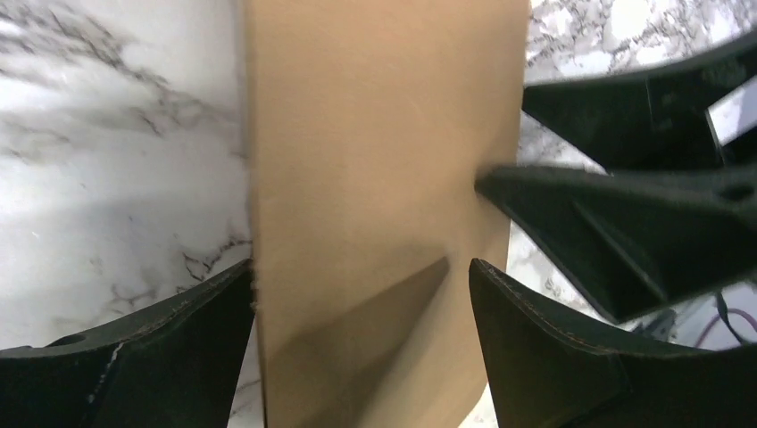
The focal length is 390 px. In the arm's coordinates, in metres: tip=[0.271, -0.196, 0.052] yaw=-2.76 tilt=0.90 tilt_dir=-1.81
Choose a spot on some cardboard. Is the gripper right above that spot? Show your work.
Cardboard: pixel (387, 78)
Going straight down, the gripper lands at: (363, 267)
Gap right in the picture ≈ -0.003 m
Gap up in the picture ≈ 0.067 m
Picture right, in the arm's axes = (cos(yaw), sin(yaw)) = (cos(-2.76), sin(-2.76)) = (-0.928, -0.372)
Picture up, in the arm's axes = (-sin(yaw), cos(yaw)) = (0.372, -0.928)
Move = gap right * picture right + gap up * picture up = -0.003 * (-0.928, -0.372) + 0.067 * (0.372, -0.928) = (0.028, -0.061) m
Target = tip + move = (0.271, -0.196) + (0.028, -0.061) = (0.299, -0.257) m
Distance to move = sqrt(0.028^2 + (-0.061)^2) = 0.067 m
Lined up (within 0.02 m)? 0.067 >= 0.02, so no
